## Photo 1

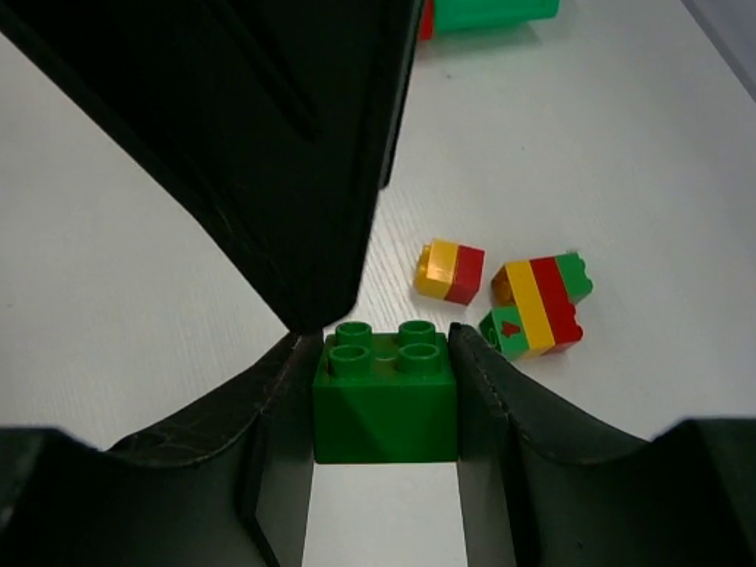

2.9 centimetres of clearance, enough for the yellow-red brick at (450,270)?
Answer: no
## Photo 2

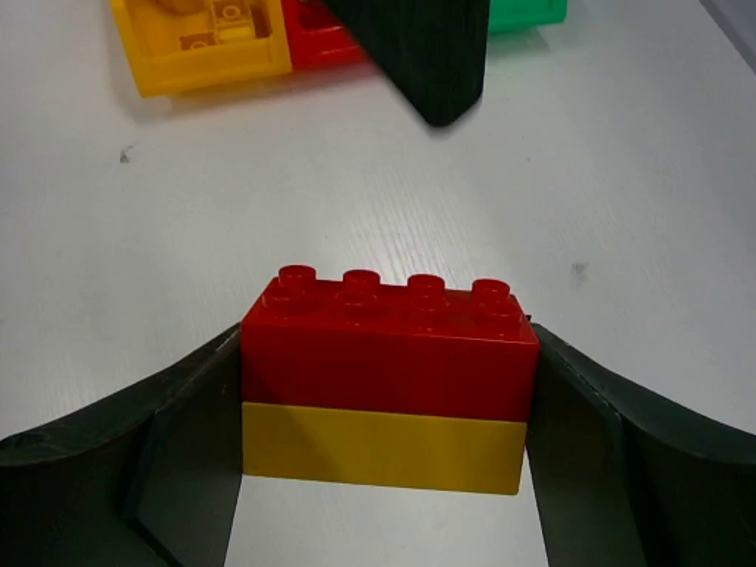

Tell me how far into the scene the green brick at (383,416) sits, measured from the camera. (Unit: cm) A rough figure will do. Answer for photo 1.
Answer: I'd estimate 12 centimetres.
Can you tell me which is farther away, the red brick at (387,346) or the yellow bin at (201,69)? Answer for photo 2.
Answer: The yellow bin sits farther back.
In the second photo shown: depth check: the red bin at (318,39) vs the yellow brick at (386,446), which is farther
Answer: I'd go with the red bin.
